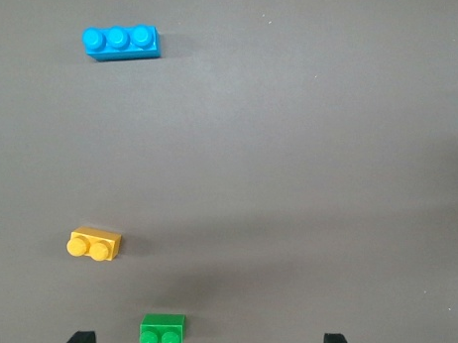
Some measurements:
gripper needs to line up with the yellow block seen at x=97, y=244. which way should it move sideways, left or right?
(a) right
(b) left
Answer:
b
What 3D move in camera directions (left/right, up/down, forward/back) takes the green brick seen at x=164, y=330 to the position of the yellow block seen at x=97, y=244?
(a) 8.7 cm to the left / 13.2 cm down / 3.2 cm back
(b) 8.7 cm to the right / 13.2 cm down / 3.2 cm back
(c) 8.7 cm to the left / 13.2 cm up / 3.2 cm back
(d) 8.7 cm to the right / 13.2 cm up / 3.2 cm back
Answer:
c
